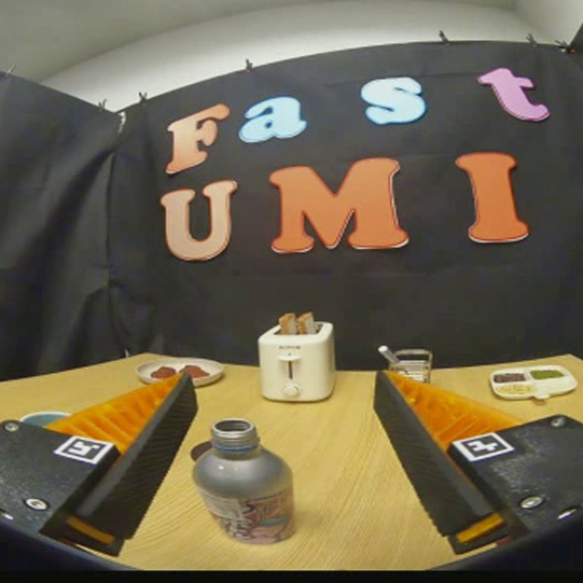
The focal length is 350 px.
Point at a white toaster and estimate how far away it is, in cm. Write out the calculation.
Pixel: (296, 360)
Edges: (260, 366), (334, 360)
Size in pixels = √((334 − 260)² + (366 − 360)²) = 74 px
Real size ≈ 13.8 cm
Depth = focal length × real size / size in pixels = 350 × 13.8 / 74 = 65.3 cm
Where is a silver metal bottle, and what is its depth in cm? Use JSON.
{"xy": [243, 484], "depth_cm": 18.9}
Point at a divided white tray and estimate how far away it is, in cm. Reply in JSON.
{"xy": [533, 380], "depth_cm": 51.1}
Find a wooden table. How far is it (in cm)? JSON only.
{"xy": [347, 479], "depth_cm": 33.5}
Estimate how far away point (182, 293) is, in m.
1.12
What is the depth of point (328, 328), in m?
0.72
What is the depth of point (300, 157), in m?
0.98
